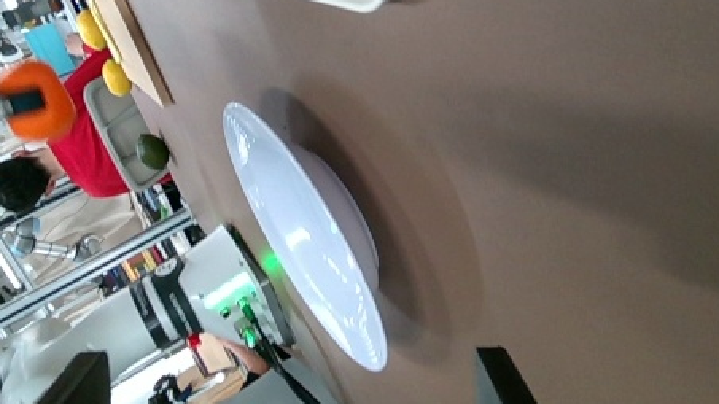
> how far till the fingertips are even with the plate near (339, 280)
31 centimetres
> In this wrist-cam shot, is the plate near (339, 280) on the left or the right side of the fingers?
right
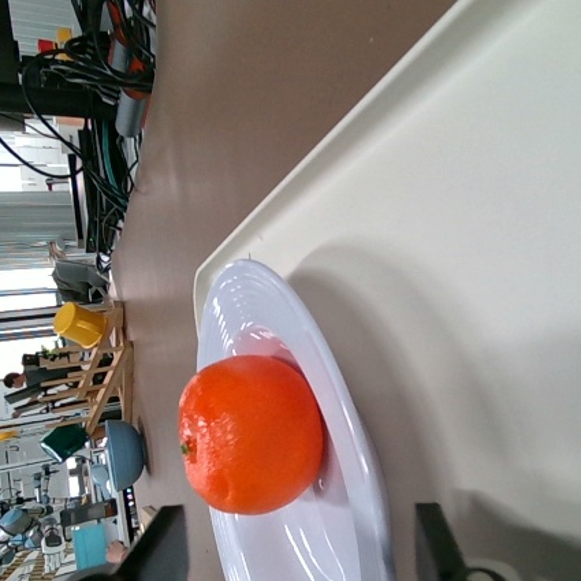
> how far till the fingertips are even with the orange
6 centimetres
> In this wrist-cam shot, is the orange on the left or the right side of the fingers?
left
